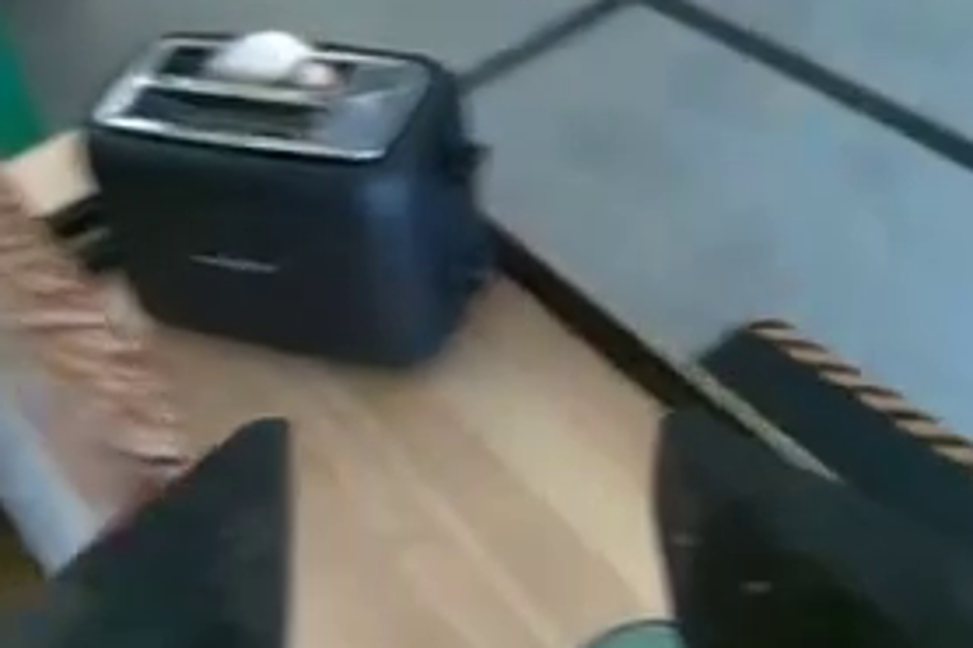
**Question:** Width across the toaster, please. Report lengths in centimeters. No need to be exact.
**Answer:** Looks like 25 centimetres.

